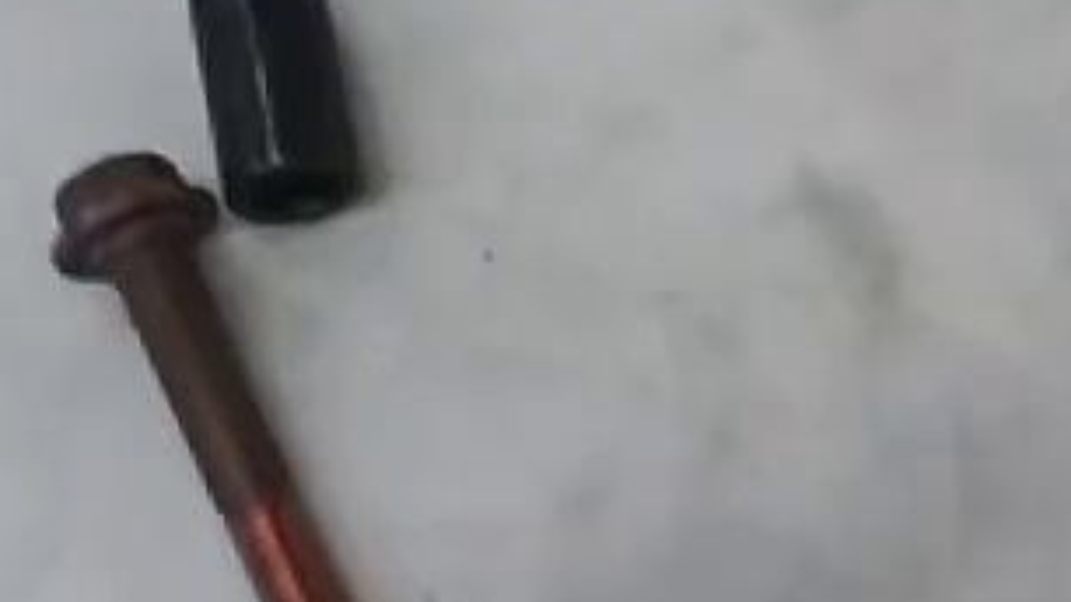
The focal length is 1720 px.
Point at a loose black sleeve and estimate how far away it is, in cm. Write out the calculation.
Position in the image: (267, 85)
Edge pixels: (206, 94), (344, 70)
Apparent size = sqrt((344 - 206)**2 + (94 - 70)**2) = 140 px
Actual size ~ 1.7 cm
Depth = focal length * actual size / apparent size = 1720 * 1.7 / 140 = 20.9 cm
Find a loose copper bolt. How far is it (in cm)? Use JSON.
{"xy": [218, 442], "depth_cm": 20.5}
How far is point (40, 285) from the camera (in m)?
0.218
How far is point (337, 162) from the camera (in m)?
0.217
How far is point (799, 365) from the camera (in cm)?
22.8
